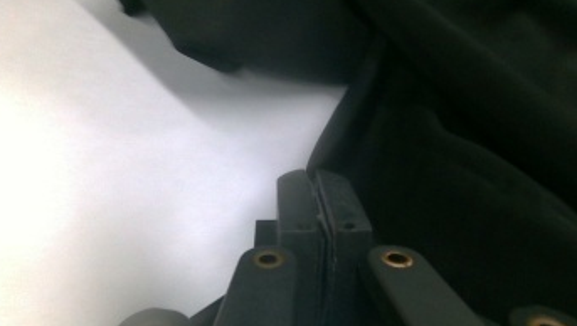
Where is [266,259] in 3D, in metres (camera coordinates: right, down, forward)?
(-0.004, 0.019, 0.070)

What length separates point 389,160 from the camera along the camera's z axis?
0.133 meters

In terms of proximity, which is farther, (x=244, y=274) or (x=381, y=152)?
(x=381, y=152)

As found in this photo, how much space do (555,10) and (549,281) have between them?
5.17 inches

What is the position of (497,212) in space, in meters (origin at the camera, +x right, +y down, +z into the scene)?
(0.063, 0.015, 0.111)

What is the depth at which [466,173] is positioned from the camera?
0.122 m

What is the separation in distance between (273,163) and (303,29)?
0.177 feet

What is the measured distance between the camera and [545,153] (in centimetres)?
12.4

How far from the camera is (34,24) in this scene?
15.7 centimetres

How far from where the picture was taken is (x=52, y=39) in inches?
6.04

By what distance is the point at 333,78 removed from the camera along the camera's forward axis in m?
0.148

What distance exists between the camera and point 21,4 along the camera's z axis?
0.533ft

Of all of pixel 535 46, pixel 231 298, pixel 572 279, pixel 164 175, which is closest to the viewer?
pixel 231 298

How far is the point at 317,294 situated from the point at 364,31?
11.4 cm

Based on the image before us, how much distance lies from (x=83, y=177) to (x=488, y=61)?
0.150 meters

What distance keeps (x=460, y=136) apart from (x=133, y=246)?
119mm

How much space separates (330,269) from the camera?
7.7 cm

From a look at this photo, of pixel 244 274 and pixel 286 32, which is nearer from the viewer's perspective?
pixel 244 274

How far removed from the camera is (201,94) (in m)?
0.138

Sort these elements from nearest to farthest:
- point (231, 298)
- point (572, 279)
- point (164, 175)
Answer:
point (231, 298)
point (572, 279)
point (164, 175)

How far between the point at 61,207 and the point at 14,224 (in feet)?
0.049

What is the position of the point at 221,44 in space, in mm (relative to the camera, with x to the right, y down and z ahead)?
(-24, -42, 130)
